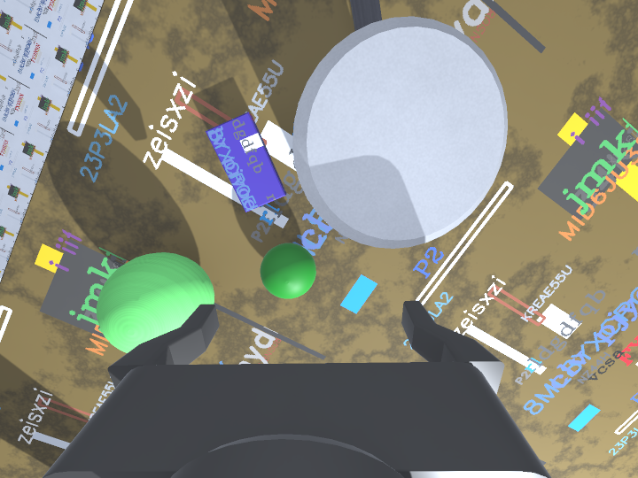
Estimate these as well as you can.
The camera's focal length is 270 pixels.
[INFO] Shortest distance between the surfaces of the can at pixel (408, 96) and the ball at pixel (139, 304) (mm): 91 millimeters
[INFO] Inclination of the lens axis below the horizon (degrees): 74 deg
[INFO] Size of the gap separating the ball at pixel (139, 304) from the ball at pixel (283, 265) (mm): 33 millimeters
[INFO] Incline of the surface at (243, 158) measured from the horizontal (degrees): 0 deg
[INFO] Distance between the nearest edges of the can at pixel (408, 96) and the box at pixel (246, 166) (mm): 15 millimeters
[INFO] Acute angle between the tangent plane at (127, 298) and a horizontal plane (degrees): 35 deg
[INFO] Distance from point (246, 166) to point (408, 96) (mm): 127 millimeters
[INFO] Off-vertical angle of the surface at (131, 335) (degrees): 84 deg
